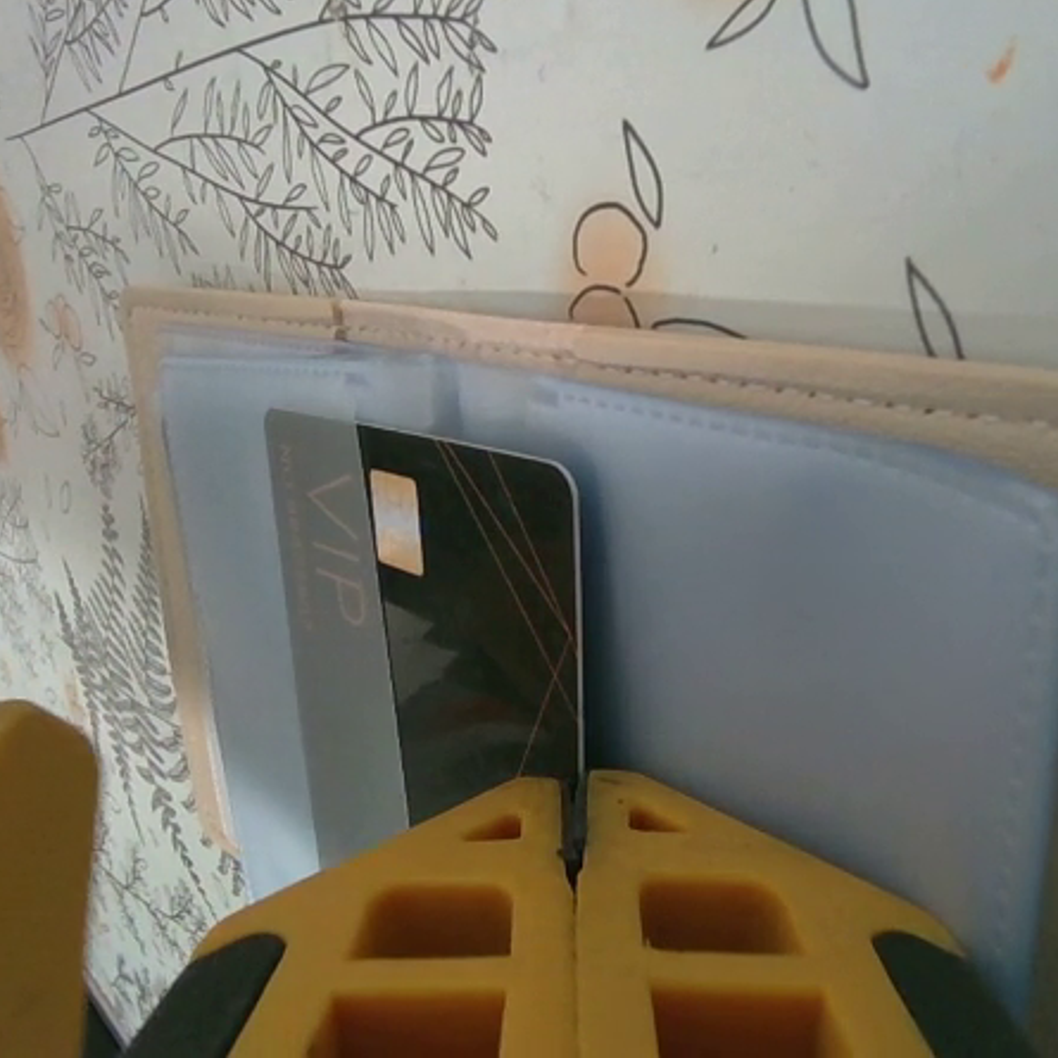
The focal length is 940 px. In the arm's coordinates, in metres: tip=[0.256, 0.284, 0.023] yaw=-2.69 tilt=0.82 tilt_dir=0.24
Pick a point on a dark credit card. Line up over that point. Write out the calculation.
Dark credit card: pixel (476, 607)
Spot straight below the gripper: (641, 787)
Offset right in the image ~ -0.014 m
Offset up in the image ~ 0.020 m
Image right, in the arm's axes = (cos(yaw), sin(yaw)) = (cos(-2.69), sin(-2.69)) = (-0.900, -0.436)
Image up, in the arm's axes = (-sin(yaw), cos(yaw)) = (0.436, -0.900)
Move = offset right * image right + offset up * image up = -0.014 * (-0.900, -0.436) + 0.020 * (0.436, -0.900) = (0.021, -0.012) m
New position = tip + move = (0.256, 0.284) + (0.021, -0.012) = (0.277, 0.272) m
Length of the move = sqrt(0.021**2 + (-0.012)**2) = 0.024 m
Lined up already (within 0.02 m)? 0.024 >= 0.02, so no
